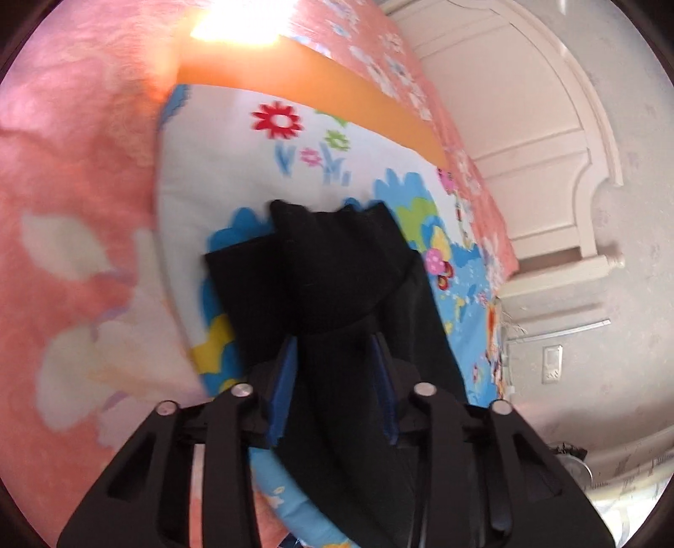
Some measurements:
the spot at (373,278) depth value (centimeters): 16
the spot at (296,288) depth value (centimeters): 13
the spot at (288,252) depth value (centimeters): 13
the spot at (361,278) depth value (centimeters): 16
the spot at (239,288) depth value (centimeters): 12
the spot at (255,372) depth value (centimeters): 9
